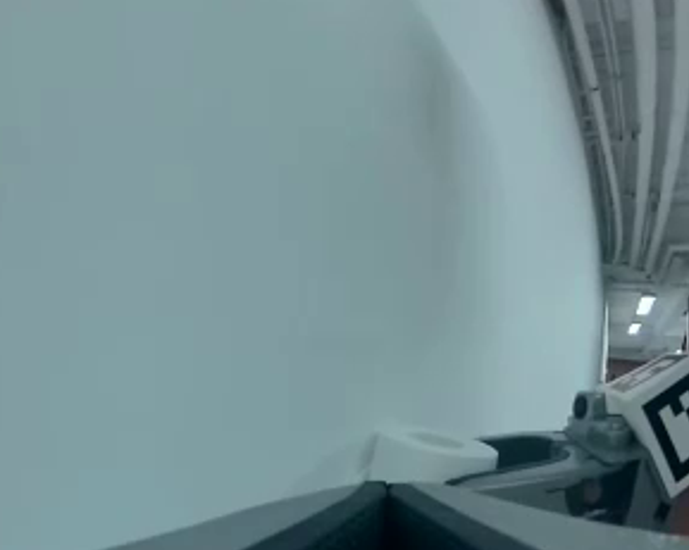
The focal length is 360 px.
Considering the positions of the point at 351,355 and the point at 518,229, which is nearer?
the point at 351,355

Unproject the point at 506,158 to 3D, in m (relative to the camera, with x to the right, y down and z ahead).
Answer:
(0.257, -0.194, 0.538)

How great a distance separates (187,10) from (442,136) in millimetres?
273

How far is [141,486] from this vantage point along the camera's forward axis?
135mm

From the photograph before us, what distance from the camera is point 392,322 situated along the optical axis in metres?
0.282

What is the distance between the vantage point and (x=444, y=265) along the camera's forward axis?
0.357 m

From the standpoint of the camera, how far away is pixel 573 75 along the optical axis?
52.86 inches

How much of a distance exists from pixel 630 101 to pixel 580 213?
721 millimetres

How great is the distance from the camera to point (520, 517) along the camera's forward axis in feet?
0.236

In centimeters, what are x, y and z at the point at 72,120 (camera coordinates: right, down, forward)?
(-10.9, -6.3, 12.4)

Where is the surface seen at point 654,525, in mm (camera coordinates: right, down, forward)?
(172, 138, 129)

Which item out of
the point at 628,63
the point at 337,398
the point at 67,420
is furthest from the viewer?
the point at 628,63

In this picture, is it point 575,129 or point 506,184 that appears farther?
point 575,129

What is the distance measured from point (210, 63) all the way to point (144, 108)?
4.6cm

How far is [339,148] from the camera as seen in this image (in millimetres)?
241

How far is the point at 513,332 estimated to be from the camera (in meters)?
0.566

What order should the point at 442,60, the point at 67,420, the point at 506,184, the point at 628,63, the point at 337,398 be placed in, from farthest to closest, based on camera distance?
1. the point at 628,63
2. the point at 506,184
3. the point at 442,60
4. the point at 337,398
5. the point at 67,420

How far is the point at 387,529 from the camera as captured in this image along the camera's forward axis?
3.55 inches

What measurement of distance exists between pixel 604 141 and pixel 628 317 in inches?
168.21

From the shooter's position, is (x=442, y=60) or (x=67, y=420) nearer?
(x=67, y=420)

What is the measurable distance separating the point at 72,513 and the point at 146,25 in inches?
8.40

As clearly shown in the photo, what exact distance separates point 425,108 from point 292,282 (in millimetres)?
238

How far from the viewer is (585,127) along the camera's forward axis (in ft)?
5.503
